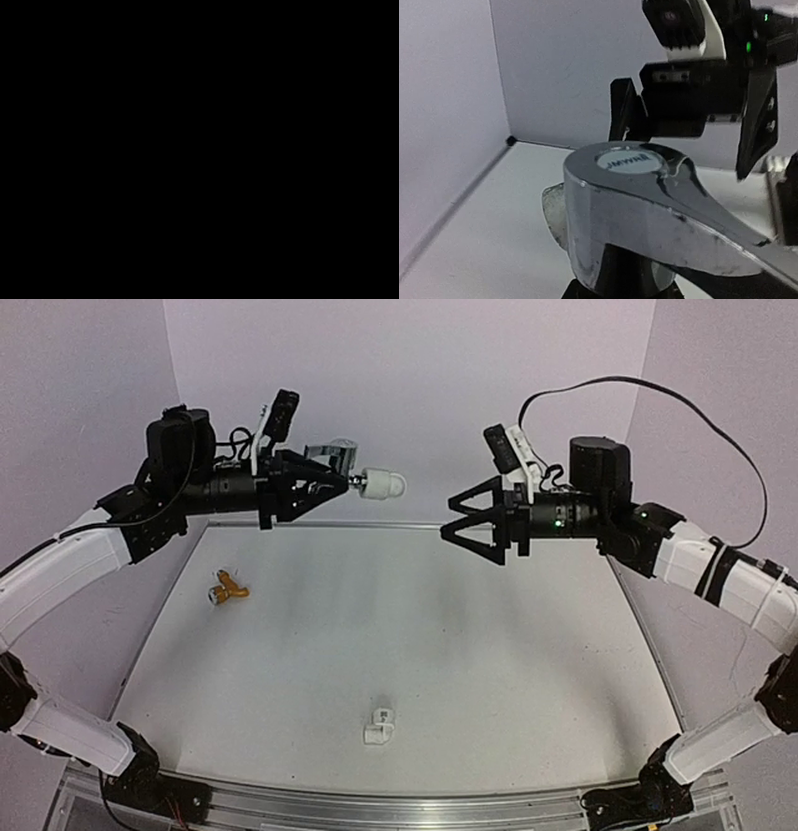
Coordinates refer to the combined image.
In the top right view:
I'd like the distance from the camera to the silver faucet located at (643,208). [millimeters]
59 mm

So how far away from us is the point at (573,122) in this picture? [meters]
0.882 m

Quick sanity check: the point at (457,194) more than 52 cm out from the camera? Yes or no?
yes

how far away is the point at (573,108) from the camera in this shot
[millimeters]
859 mm

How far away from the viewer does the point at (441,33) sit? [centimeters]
62.7 cm

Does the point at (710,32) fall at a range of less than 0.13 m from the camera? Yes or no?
no

